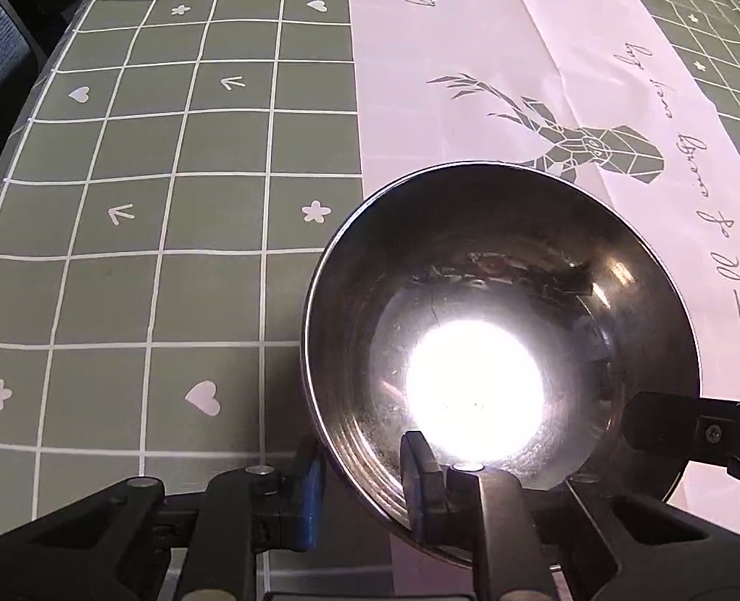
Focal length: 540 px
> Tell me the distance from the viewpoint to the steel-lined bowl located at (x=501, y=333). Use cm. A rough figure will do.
19
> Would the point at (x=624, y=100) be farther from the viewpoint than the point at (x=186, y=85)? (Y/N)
Y
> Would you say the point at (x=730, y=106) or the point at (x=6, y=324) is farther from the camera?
point at (x=730, y=106)
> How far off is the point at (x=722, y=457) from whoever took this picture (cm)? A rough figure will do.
11
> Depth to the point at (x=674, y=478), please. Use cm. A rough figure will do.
13
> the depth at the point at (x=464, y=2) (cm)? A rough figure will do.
37
